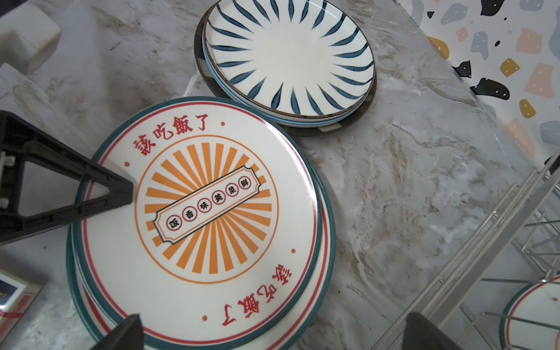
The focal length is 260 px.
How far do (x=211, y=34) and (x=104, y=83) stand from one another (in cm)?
12.5

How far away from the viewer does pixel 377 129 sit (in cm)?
33.5

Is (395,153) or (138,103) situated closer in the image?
(138,103)

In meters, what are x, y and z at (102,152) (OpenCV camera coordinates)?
(-0.138, -0.016, 0.201)

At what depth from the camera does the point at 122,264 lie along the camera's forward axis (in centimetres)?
18.2

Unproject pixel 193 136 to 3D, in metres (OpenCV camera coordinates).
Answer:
(-0.075, -0.031, 0.226)

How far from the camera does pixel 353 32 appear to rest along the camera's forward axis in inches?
13.73

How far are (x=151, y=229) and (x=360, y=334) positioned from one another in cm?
19.2

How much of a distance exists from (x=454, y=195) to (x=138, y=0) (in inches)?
17.99

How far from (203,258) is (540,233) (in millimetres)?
390

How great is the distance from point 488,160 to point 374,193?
187 millimetres

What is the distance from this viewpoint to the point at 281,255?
212 mm

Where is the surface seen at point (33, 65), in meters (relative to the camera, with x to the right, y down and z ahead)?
(-0.156, -0.065, 0.163)

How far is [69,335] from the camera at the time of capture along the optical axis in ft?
0.604

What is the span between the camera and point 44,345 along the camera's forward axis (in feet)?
0.586

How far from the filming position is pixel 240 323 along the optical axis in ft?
0.604

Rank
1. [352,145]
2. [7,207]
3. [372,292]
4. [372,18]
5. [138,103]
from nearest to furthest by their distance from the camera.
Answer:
[7,207] → [372,292] → [138,103] → [352,145] → [372,18]

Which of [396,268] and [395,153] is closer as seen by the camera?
[396,268]

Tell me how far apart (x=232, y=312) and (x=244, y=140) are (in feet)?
0.431

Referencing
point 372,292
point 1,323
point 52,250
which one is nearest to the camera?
point 1,323

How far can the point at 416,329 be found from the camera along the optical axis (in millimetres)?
86

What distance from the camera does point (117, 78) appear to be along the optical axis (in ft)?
0.929

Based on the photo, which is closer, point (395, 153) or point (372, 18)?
point (395, 153)
